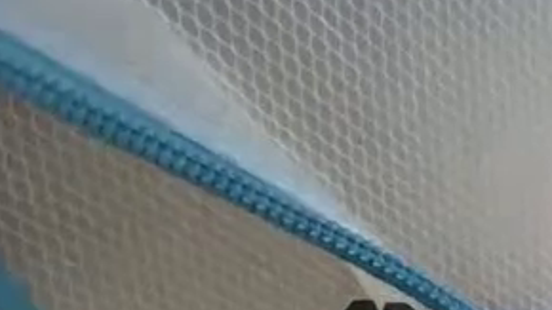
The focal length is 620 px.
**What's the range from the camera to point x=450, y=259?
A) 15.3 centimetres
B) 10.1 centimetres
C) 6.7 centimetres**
A

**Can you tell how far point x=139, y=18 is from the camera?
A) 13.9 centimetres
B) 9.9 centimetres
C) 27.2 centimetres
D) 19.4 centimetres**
A

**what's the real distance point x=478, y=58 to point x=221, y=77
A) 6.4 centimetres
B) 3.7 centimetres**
A

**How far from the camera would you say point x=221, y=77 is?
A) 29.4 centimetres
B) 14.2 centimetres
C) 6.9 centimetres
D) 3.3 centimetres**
B

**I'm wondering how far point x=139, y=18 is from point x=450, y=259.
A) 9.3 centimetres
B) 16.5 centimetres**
A

